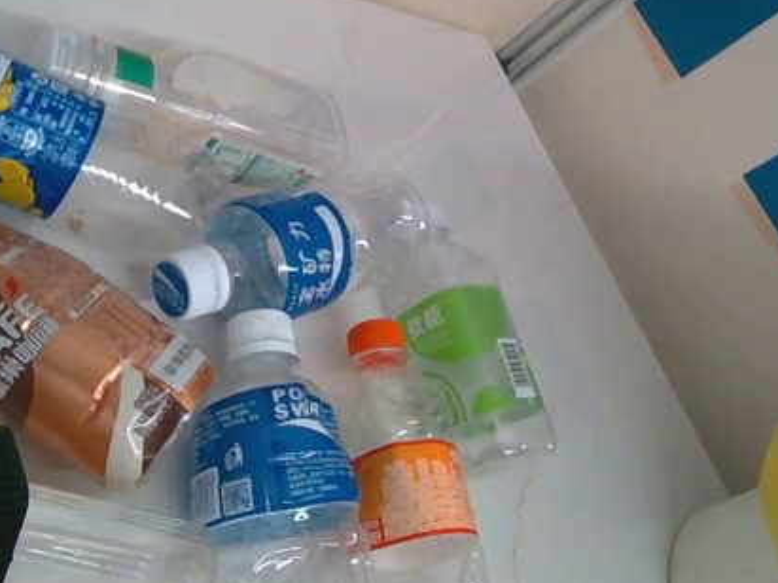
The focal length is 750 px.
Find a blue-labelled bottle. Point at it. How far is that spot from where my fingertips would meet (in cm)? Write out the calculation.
Where the fingertips would meet: at (390, 461), depth ≈ 9.4 cm
Blue-labelled bottle: at (273, 477), depth ≈ 27.5 cm
Ahead = object depth - fingertip depth = 27.5 - 9.4 = 18.1 cm
Right of the fingertips ≈ -4.0 cm
Down from the fingertips ≈ 7.4 cm
Distance = √(ahead² + right² + down²) = √(18.1² + (-4.0)² + 7.4²) = 20.0 cm
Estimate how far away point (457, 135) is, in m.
0.631
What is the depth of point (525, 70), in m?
0.826
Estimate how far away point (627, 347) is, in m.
0.628
